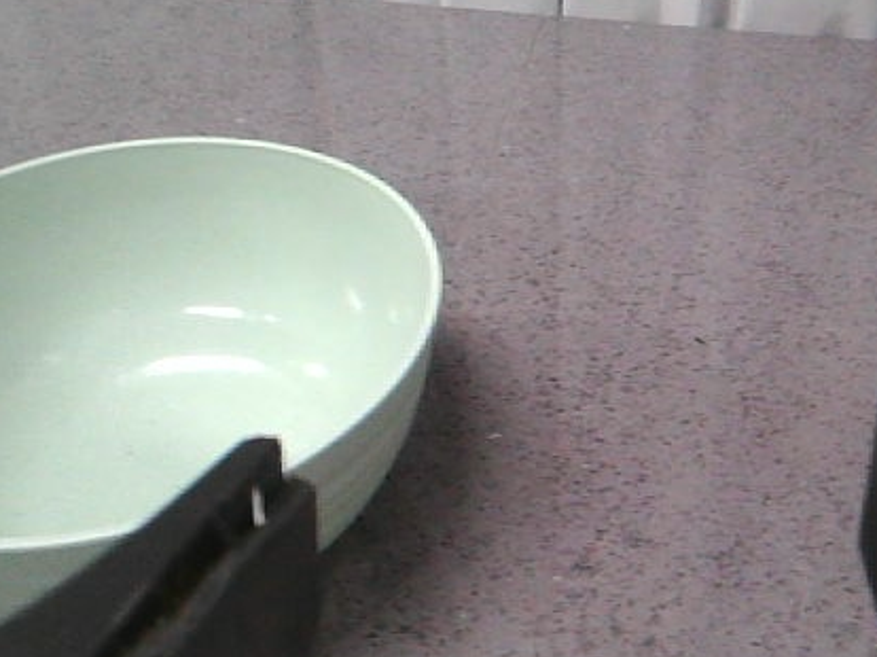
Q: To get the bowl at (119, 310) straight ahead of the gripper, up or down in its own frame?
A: down
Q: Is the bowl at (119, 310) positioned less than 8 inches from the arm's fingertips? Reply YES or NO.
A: NO
